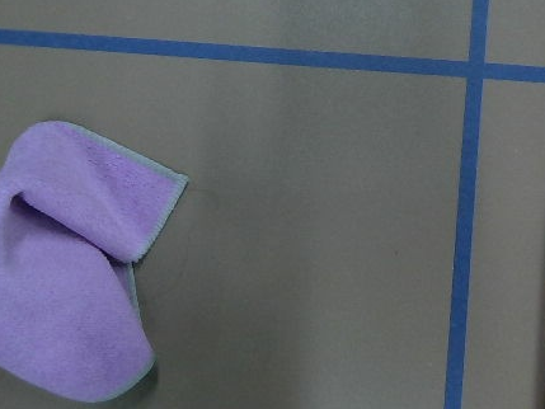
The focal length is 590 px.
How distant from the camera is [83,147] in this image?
37.6 cm

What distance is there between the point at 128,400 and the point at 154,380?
20mm

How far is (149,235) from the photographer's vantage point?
1.214ft

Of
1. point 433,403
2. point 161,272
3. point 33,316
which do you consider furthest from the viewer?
point 161,272

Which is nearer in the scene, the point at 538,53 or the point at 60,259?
the point at 60,259

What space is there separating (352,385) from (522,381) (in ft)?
0.333

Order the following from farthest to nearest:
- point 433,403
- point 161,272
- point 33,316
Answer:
1. point 161,272
2. point 433,403
3. point 33,316

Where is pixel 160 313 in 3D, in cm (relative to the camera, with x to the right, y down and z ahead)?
(-6.9, 6.8, 36.8)

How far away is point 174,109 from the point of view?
0.378 meters

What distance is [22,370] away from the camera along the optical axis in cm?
31.7

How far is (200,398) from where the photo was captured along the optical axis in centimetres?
36.0

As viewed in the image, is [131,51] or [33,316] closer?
[33,316]

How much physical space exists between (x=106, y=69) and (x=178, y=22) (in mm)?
55

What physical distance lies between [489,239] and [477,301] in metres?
0.039

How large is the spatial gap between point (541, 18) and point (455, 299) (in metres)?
0.183

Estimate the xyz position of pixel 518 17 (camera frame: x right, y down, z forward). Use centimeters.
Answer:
(15.4, -11.7, 36.3)

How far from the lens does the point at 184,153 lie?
0.375 m

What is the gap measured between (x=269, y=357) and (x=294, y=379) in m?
0.020

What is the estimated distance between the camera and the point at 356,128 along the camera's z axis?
1.200ft

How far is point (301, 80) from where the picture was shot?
0.372 meters

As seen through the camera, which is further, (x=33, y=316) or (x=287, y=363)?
(x=287, y=363)

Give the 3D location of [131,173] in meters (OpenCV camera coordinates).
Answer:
(-0.088, -0.019, 0.374)

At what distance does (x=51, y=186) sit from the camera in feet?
1.018
